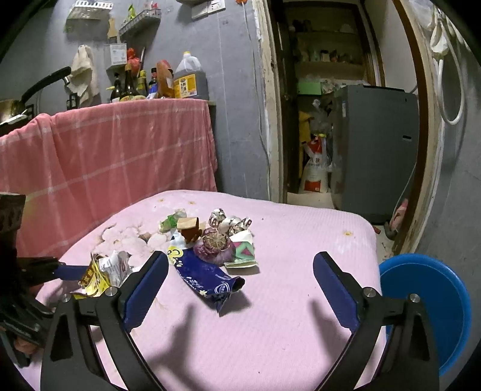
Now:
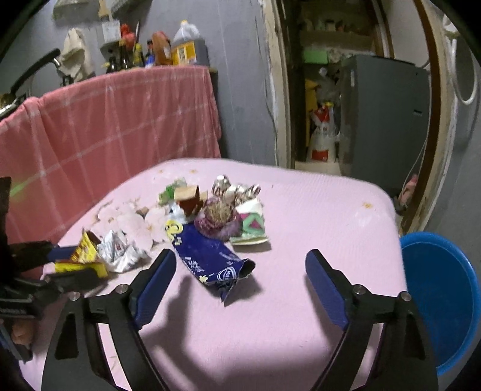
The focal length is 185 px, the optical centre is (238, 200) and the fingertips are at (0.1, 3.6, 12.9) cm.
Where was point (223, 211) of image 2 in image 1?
[219, 239]
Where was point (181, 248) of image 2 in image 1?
[182, 270]
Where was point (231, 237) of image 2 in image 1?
[226, 262]
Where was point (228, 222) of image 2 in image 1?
[223, 249]
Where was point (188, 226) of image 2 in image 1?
[188, 252]
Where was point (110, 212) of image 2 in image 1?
[114, 234]
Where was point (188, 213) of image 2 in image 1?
[187, 240]
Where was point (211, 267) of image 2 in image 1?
[209, 284]
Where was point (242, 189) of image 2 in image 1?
[235, 221]
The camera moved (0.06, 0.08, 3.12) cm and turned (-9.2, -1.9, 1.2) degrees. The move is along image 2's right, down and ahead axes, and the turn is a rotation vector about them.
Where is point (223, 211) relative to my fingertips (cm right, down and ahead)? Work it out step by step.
In image 1: (219, 239)
Lens distortion: small
Corrected for the turn = (219, 239) rotated by (9.2, 1.9, -1.2) degrees = (226, 209)
Shift in x = 226 − 223 = 3 px, too small to triangulate
Depth ≈ 17.4 cm
Right of the camera = (x − centre x) × depth / focal length = (223 − 238) × 17.4 / 185 = -1.4 cm
Down from the camera = (y − centre y) × depth / focal length = (211 − 200) × 17.4 / 185 = 1.0 cm
From the fingertips = (right, down, depth) − fingertips = (-1.4, 1.0, 17.4) − (0.1, 3.6, 12.9) = (-1.5, -2.6, 4.5) cm
Between the fingers? no
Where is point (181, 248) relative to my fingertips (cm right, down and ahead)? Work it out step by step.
In image 1: (182, 270)
Lens distortion: too large to triangulate
Depth ≈ 15.3 cm
Right of the camera ≈ -5.0 cm
Down from the camera ≈ 4.2 cm
From the fingertips = (right, down, depth) − fingertips = (-5.0, 4.2, 15.3) − (0.1, 3.6, 12.9) = (-5.1, 0.6, 2.4) cm
Between the fingers? no
